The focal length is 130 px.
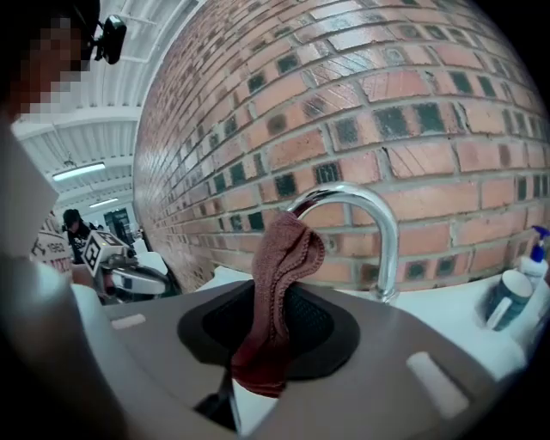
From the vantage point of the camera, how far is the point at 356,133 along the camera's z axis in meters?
0.16

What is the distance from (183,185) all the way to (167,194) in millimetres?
303

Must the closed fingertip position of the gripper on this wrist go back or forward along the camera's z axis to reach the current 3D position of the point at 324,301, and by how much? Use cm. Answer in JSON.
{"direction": "back", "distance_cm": 3.8}

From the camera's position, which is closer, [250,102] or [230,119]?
[250,102]

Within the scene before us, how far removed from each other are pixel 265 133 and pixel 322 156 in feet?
0.40

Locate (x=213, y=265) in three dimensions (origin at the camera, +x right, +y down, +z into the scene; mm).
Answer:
(-271, 208, 524)

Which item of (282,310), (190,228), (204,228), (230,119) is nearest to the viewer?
(282,310)

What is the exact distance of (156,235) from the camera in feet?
4.32

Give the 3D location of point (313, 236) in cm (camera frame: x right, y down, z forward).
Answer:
(3.0, 1.4, 9.7)

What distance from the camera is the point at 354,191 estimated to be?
0.375ft

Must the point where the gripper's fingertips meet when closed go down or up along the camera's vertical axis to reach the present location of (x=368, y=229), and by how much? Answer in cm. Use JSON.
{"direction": "up", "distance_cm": 3.5}

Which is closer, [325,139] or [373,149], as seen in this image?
[373,149]

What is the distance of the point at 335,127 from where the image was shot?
0.17m

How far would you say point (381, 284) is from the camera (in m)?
0.13

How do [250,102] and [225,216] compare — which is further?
[225,216]

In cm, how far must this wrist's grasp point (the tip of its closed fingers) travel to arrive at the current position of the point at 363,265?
20.1

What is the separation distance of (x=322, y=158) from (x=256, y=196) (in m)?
0.16

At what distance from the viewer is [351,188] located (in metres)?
0.12

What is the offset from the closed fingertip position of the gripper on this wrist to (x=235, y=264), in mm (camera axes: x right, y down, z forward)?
(-126, 105, 312)

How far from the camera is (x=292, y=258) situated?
0.09 m

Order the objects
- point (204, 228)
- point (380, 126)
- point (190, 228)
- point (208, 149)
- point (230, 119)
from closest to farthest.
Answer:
point (380, 126) → point (230, 119) → point (208, 149) → point (204, 228) → point (190, 228)

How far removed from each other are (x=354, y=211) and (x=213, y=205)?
0.38 m

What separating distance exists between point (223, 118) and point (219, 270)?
50.2 cm

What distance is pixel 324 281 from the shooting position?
0.849 feet

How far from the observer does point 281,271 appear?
9.1 centimetres

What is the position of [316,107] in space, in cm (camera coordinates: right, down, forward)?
(6.9, -18.3, 17.2)

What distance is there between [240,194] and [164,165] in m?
0.63
